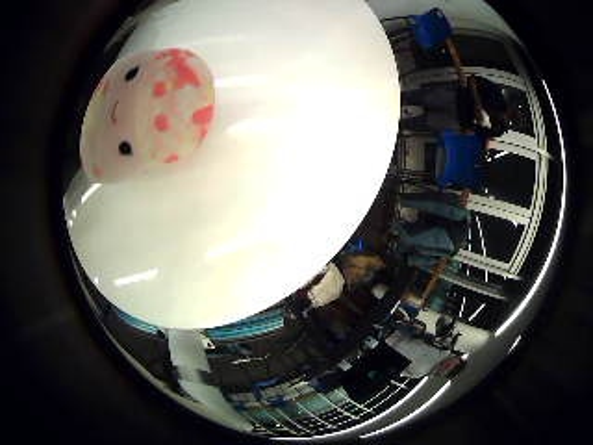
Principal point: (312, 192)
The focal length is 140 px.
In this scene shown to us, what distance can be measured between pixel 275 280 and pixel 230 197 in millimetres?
151

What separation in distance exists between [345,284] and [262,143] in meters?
1.436

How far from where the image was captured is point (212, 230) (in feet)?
0.431

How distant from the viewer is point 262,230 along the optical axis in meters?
0.168

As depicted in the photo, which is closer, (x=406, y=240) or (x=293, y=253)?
(x=293, y=253)

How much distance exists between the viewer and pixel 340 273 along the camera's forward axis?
1049 mm

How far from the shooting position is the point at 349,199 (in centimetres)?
25.4

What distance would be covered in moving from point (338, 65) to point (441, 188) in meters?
1.453

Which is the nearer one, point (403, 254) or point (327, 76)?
point (327, 76)

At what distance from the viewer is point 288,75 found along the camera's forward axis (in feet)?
0.482

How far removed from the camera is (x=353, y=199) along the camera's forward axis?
0.261 meters

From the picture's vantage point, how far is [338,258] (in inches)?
41.32

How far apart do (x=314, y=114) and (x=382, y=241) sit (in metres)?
2.469

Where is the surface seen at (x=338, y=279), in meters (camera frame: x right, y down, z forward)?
(0.188, 0.764, 1.030)

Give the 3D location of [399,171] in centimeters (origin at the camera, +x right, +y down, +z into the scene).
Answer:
(126.5, -26.2, 189.2)

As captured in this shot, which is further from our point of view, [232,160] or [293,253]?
[293,253]

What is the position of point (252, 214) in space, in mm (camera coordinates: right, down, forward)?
(-77, 31, 158)

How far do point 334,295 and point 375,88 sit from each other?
139.8 centimetres

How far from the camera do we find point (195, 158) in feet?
0.365

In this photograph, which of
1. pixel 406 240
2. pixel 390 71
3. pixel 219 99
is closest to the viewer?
pixel 219 99

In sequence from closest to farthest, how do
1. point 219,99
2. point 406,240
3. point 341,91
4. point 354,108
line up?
point 219,99 < point 341,91 < point 354,108 < point 406,240

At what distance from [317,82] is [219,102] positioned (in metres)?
0.138

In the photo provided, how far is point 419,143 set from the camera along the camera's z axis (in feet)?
6.494
